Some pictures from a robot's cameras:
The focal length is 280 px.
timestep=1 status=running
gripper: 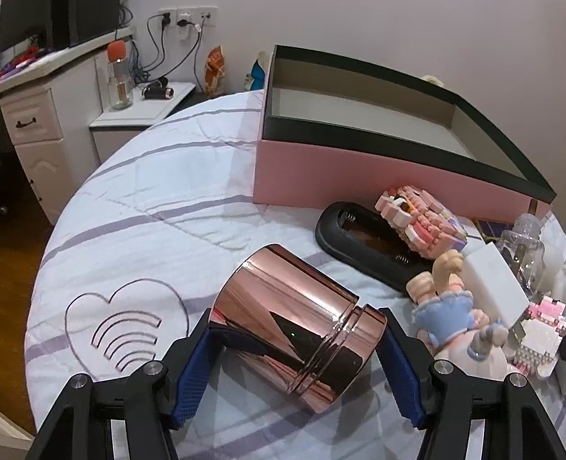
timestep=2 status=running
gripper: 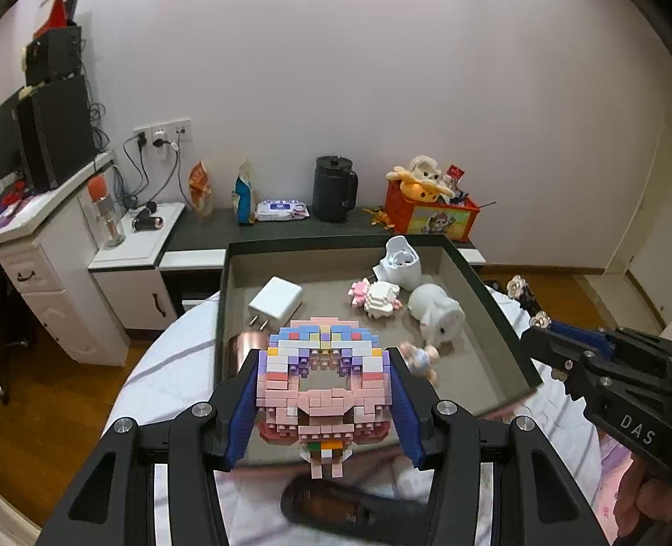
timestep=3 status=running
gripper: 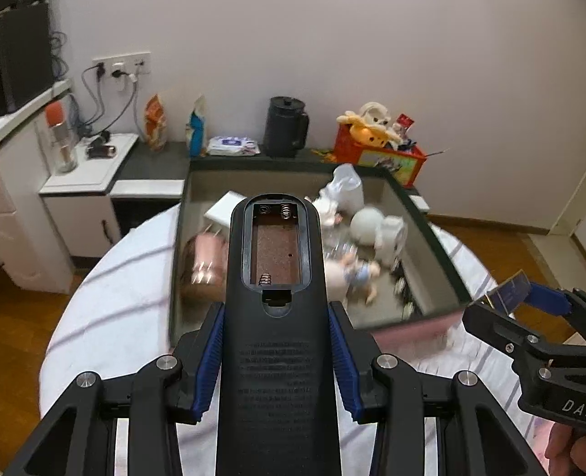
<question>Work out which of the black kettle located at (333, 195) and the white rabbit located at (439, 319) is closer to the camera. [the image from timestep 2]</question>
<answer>the white rabbit</answer>
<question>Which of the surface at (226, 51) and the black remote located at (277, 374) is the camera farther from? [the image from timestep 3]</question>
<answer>the surface at (226, 51)</answer>
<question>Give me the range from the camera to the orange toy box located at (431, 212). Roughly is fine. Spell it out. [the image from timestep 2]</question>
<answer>ninety-five centimetres</answer>
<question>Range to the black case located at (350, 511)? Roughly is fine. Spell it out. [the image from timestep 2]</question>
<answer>fifteen centimetres</answer>
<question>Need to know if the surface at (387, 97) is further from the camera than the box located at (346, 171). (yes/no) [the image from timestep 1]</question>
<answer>yes</answer>
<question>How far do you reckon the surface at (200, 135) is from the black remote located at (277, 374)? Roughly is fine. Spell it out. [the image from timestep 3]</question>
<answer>ninety-eight centimetres</answer>
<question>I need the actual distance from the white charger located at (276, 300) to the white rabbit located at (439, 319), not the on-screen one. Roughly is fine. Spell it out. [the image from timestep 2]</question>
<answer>seventeen centimetres</answer>
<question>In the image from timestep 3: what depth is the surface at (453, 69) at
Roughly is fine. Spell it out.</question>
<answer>ninety-five centimetres</answer>
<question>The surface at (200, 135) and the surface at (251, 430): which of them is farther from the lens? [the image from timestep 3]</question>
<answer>the surface at (200, 135)</answer>
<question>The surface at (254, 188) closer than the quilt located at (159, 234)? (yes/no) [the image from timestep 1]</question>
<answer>no</answer>
